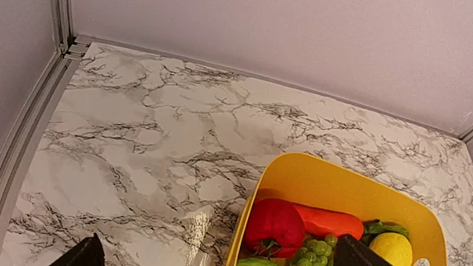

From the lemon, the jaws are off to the left as seen in the photo.
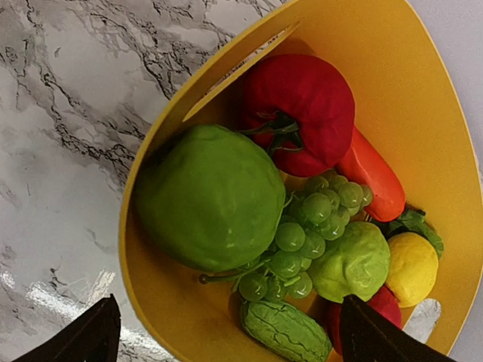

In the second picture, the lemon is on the right.
